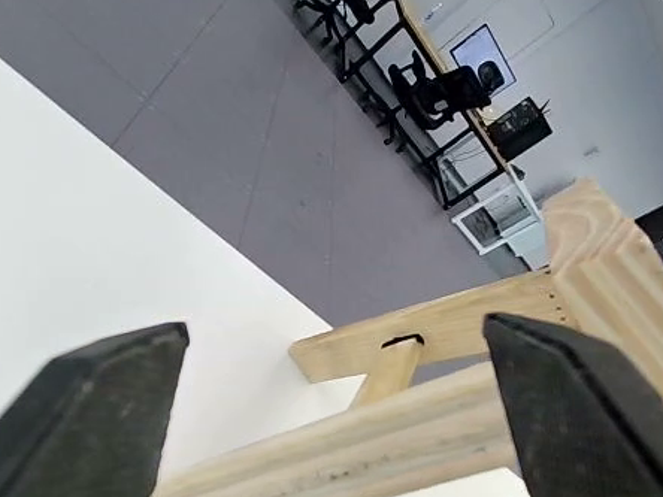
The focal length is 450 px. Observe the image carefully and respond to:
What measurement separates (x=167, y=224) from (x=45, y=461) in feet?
1.016

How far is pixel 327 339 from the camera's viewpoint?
0.366 meters

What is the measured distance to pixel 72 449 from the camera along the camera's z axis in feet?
0.183

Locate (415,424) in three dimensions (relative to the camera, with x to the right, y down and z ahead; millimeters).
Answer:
(35, 72, 178)

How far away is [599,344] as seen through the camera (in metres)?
0.071

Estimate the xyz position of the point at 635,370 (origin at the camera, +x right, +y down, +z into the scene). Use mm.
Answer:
(44, 18, 66)

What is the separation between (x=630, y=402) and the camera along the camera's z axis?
0.195 ft

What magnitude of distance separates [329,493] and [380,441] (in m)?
0.035

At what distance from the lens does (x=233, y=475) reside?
204mm

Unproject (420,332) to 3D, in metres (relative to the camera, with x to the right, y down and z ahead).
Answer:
(0.063, 0.060, 0.318)

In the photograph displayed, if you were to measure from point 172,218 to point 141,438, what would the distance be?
0.978ft

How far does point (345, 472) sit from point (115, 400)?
14.6 cm

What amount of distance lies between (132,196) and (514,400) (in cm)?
31.3

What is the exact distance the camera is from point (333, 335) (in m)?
0.366

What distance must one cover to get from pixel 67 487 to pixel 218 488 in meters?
0.174

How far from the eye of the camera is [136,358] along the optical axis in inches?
2.93

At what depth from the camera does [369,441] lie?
0.184 metres

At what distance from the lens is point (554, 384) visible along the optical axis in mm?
70
